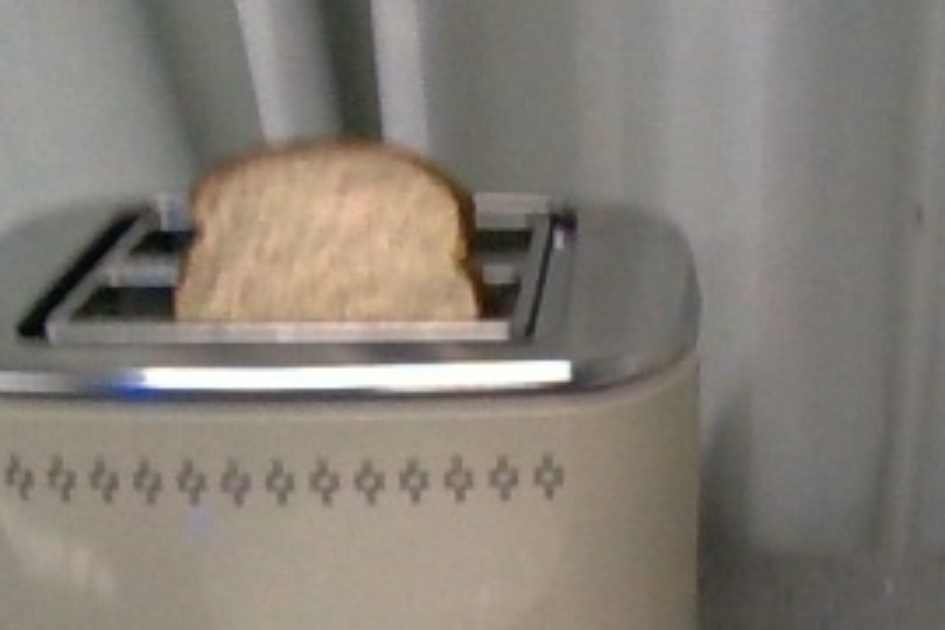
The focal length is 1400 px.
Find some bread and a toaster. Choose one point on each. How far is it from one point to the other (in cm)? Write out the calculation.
Bread: at (320, 229), depth ≈ 43.7 cm
Toaster: at (295, 568), depth ≈ 42.9 cm
Offset across the image ≈ 10.6 cm
Depth offset = 43.7 − 42.9 = 0.8 cm
Total distance = √(offset across the image² + depth offset²) = √(10.6² + 0.8²) = 10.6 cm
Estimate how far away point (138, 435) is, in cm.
40.6
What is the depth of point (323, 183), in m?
0.434
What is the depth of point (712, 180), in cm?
58.9
